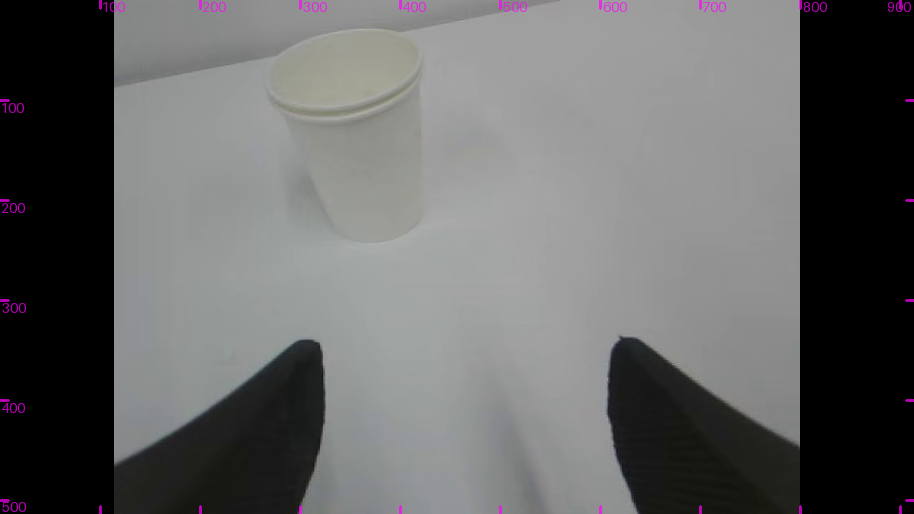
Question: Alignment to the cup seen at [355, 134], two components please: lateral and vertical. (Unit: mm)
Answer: Left: 47 millimetres, up: 37 millimetres.

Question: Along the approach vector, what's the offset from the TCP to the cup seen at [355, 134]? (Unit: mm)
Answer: 128 millimetres.

